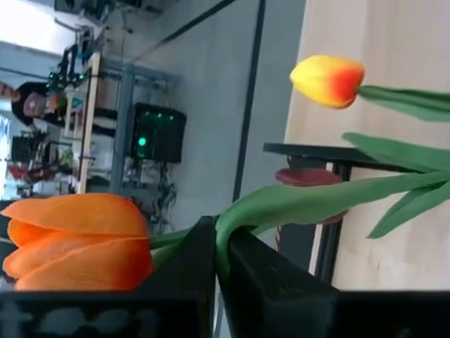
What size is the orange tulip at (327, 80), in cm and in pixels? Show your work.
True size ≈ 4.4 cm
Edge pixels: (293, 71), (358, 88)
Size in pixels = sqrt((358 - 293)^2 + (88 - 71)^2) = 67 px
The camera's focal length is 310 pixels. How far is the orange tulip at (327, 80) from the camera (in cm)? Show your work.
Distance = focal length * true size / size in pixels = 310 * 4.4 / 67 = 20.4 cm
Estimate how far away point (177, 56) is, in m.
3.139
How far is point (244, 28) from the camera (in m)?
2.200
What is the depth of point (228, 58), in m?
2.358
